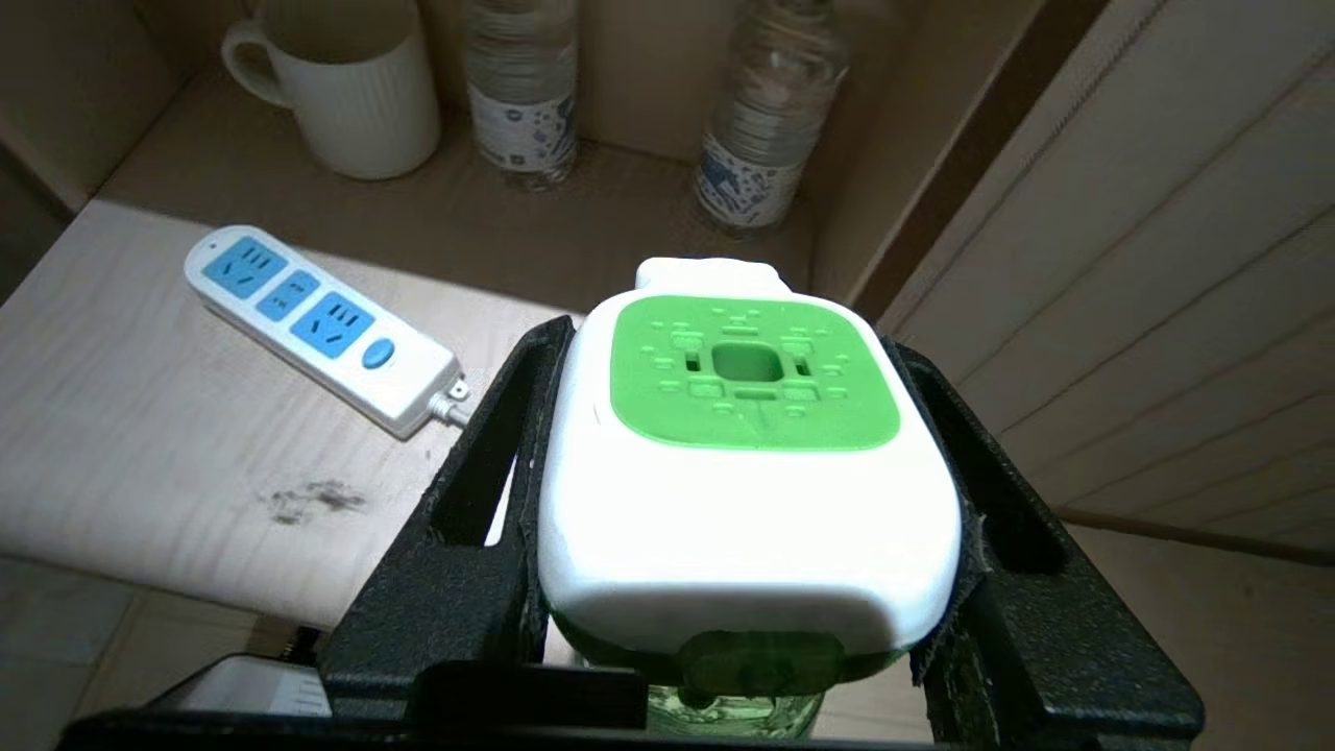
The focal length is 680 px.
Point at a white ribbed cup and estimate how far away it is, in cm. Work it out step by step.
Pixel: (349, 79)
Endpoints: (248, 89), (434, 89)
Apparent size = 434 - 248 = 186 px
Actual size: about 11.2 cm
Depth = focal length * actual size / apparent size = 680 * 11.2 / 186 = 40.9 cm
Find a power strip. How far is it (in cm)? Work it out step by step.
Pixel: (313, 319)
Endpoints: (304, 372), (357, 292)
Apparent size = sqrt((357 - 304)^2 + (372 - 292)^2) = 96 px
Actual size: about 5.3 cm
Depth = focal length * actual size / apparent size = 680 * 5.3 / 96 = 37.5 cm
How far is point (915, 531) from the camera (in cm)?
7.4
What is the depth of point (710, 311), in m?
0.10
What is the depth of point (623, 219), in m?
0.47
